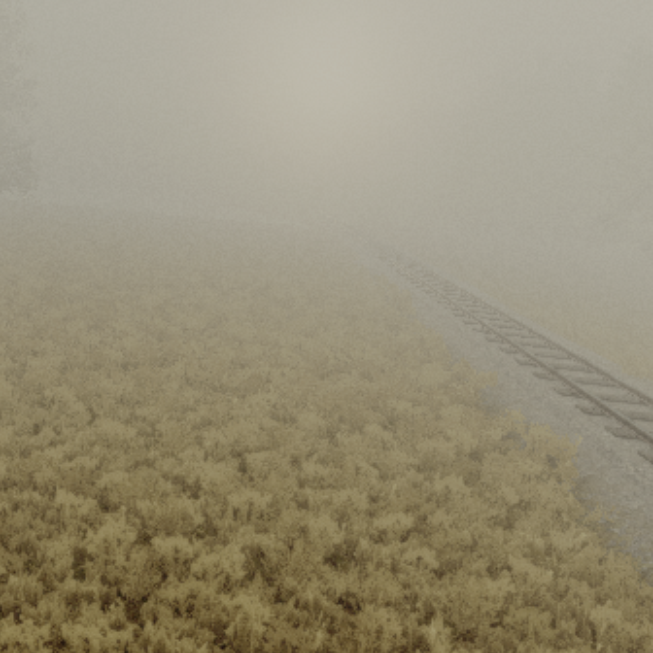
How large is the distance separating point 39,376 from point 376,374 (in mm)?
8033

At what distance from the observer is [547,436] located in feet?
40.9

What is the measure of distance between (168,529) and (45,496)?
179cm

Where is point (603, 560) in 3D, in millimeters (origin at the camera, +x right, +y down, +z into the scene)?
(3633, 3155, 9009)

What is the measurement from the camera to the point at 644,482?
11585 millimetres

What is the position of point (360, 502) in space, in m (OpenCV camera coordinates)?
(0.44, 2.61, 9.40)

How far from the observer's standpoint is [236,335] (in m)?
18.0

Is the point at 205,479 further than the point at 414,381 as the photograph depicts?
No

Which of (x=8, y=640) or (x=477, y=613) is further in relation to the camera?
(x=477, y=613)

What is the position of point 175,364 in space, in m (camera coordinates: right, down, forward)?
(-3.52, 0.88, 13.97)

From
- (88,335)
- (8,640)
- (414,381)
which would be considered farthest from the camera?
(414,381)

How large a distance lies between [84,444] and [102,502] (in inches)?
61.1

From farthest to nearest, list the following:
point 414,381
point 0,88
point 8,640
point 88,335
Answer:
point 0,88, point 414,381, point 88,335, point 8,640

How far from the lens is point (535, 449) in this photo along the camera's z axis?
41.7 ft

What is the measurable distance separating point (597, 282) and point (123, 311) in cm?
3281

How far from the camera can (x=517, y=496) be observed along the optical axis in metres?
10.4

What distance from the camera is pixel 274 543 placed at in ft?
26.8

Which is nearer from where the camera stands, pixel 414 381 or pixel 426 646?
pixel 426 646

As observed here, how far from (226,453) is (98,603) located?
4145mm

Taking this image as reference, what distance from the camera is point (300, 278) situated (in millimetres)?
30295

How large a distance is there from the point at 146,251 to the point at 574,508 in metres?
27.6
